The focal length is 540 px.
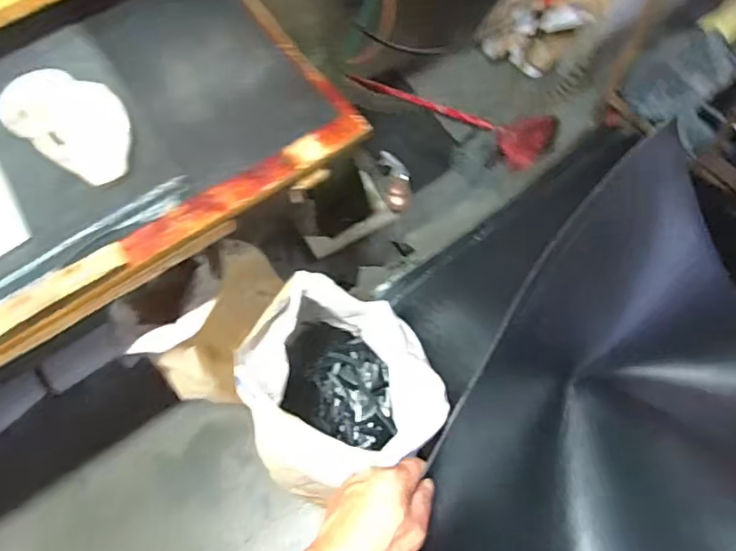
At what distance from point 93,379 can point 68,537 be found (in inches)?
15.92

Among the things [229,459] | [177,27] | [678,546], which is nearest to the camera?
[678,546]

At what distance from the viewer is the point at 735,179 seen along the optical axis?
4.881 feet

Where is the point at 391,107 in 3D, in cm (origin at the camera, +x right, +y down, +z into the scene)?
(7.9, -57.7, 185.1)

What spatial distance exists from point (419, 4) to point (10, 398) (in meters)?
1.814

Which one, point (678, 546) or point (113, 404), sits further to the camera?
point (113, 404)

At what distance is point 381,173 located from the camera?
166.7 centimetres

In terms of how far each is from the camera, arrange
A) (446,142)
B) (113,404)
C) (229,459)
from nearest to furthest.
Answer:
(229,459) < (113,404) < (446,142)

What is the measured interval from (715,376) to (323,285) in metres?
0.656

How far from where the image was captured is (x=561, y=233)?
0.670m

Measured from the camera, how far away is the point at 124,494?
1.406m

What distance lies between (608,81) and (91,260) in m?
1.655

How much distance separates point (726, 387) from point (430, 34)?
1654 millimetres

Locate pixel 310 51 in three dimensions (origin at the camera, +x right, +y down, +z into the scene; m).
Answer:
(-0.123, -0.476, 1.148)

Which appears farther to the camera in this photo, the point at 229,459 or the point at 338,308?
the point at 229,459

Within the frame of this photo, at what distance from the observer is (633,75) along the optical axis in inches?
66.23

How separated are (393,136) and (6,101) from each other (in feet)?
4.227

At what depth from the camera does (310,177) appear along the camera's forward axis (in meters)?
0.740

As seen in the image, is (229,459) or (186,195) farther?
(229,459)

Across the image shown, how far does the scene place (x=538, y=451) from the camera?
27.64 inches

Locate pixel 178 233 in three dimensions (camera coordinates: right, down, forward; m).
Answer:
(-0.242, -0.054, 0.690)

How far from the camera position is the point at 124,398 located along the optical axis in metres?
1.572

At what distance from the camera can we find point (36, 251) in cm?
69.4
